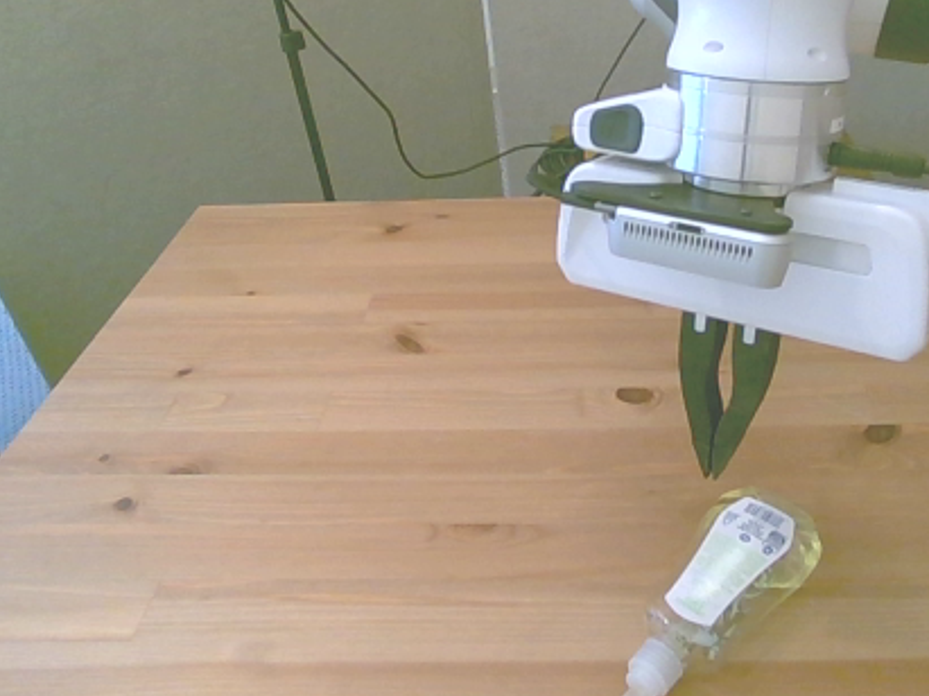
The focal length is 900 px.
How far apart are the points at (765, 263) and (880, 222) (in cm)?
6.0
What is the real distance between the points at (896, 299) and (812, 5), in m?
0.139
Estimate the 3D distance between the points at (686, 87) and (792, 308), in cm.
12.0
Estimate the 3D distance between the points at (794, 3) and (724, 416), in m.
0.218
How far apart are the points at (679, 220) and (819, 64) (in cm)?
10.7
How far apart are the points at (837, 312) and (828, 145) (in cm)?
8.0
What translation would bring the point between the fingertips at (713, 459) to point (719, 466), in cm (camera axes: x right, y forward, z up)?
0.2, -1.4, -0.1
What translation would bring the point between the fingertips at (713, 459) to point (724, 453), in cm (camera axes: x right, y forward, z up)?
0.4, -1.7, 0.8
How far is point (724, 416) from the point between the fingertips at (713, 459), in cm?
3.7
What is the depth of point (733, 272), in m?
0.452
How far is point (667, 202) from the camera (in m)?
0.463
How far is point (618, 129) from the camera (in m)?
0.448
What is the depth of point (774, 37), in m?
0.394
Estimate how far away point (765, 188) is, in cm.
42.6
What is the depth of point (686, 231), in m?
0.461
